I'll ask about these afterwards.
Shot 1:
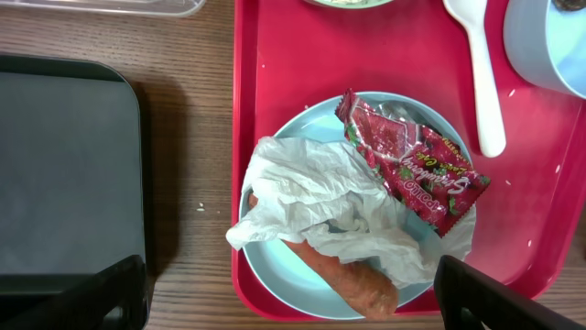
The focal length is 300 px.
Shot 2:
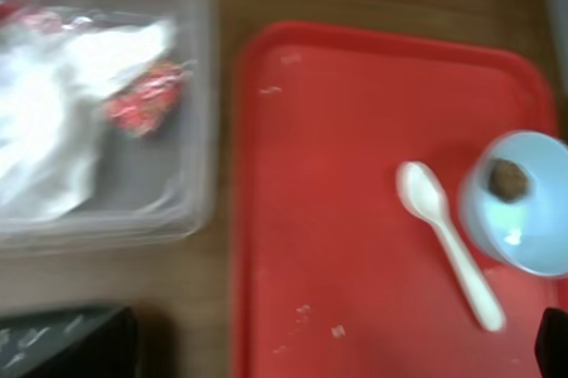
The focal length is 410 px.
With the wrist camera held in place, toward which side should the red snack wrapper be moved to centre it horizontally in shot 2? right
